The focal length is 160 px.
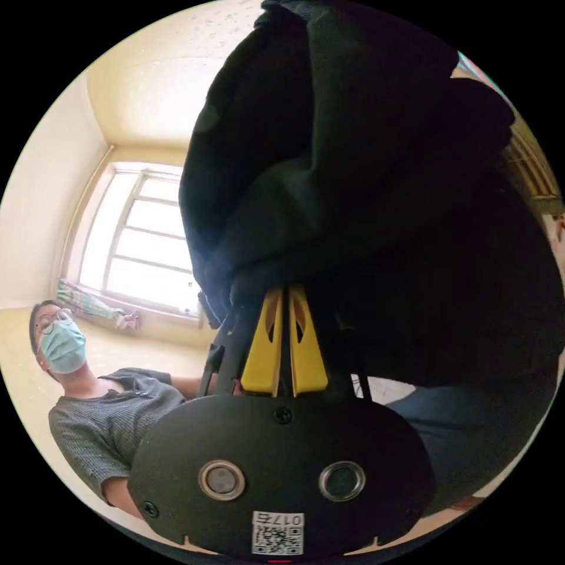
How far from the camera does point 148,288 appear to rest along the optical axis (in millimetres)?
1440

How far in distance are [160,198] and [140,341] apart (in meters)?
1.615

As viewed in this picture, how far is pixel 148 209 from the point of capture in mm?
1423

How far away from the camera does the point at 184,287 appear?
1.573 meters

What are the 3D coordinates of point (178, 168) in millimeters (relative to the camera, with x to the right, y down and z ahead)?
(-1248, -1399, 1407)

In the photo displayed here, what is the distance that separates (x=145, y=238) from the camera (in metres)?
1.426

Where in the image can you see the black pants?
[365,195]

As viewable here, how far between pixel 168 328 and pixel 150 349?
29.9 cm

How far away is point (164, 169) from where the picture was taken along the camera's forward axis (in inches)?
54.78

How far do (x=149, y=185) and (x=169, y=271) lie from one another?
1195 mm

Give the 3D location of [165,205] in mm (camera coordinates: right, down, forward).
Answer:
(-1395, -957, 1504)

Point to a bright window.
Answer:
[142, 235]

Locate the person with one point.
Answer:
[100, 424]

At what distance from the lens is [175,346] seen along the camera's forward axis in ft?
4.508

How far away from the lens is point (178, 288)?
61.28 inches

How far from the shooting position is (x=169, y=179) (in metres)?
1.516
